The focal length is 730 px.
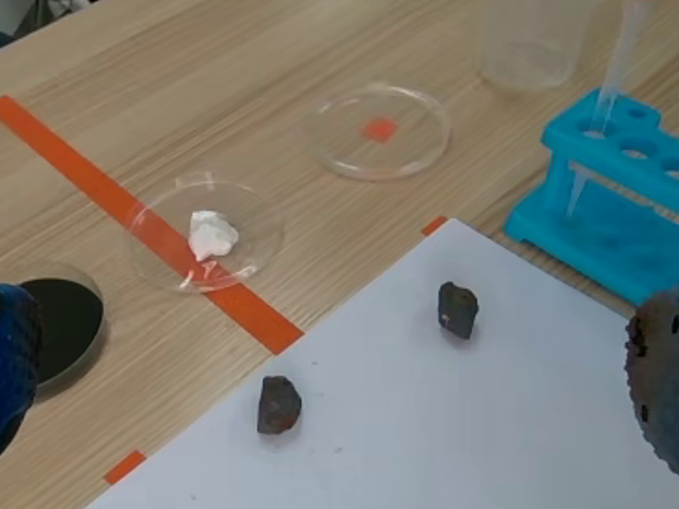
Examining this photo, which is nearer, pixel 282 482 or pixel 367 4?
pixel 282 482

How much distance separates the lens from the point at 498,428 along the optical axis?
1.098ft

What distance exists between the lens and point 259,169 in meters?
0.467

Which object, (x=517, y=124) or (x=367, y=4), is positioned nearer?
(x=517, y=124)

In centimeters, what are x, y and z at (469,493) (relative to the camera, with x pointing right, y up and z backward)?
(5.6, -10.3, -31.2)

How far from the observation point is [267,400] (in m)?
0.324

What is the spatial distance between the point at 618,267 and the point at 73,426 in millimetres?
282

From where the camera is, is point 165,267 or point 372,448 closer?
point 372,448

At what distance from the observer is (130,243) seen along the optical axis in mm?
420

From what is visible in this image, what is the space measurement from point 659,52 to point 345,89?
0.224m

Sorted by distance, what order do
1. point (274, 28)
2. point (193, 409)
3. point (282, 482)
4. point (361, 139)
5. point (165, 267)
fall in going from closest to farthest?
point (282, 482), point (193, 409), point (165, 267), point (361, 139), point (274, 28)

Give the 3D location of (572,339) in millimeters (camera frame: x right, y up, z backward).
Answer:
(115, -43, -371)

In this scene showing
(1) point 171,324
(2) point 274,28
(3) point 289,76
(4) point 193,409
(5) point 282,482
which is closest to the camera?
(5) point 282,482

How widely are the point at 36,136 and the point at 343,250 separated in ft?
0.789

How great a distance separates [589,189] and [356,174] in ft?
0.442

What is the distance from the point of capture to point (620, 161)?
0.352 m

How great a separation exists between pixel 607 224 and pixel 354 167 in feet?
0.494

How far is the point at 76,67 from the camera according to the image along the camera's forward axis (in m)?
0.555

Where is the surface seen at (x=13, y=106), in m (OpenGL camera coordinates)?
(-0.237, 0.109, -0.521)

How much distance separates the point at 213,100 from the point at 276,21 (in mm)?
115

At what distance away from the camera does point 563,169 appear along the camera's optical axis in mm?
384

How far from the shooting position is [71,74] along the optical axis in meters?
0.548

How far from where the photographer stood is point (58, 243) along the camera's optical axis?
1.382 feet
